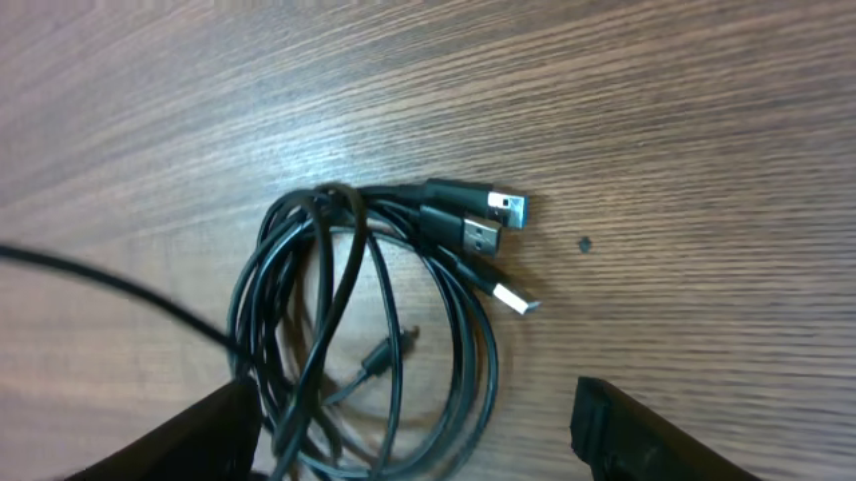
How far is the coil located at <375, 321> displaced sideways from the gripper fingers? Answer in centimeters.

left by 2.1

Would the gripper still be short of the coil located at <375, 321> after advancing 3.6 cm in the direction it points?

yes

